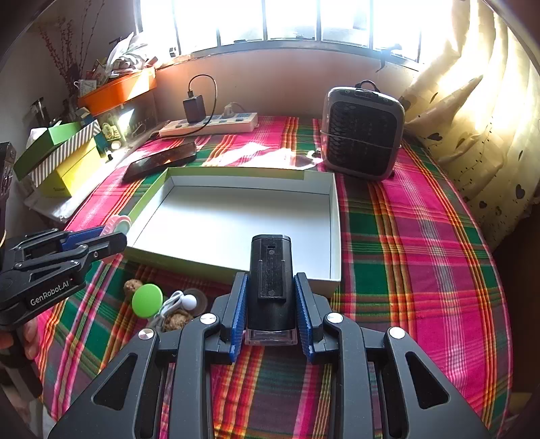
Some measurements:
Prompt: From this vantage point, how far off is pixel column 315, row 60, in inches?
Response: Approx. 15.5 in

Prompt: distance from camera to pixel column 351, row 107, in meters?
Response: Approx. 0.224 m

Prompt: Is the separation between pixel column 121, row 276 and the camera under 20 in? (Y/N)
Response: Y

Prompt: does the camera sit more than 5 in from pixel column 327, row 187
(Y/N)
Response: Y

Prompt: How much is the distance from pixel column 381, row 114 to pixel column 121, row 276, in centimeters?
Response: Approx. 38.0 cm

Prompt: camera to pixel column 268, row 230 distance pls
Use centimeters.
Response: Approx. 23.2 cm

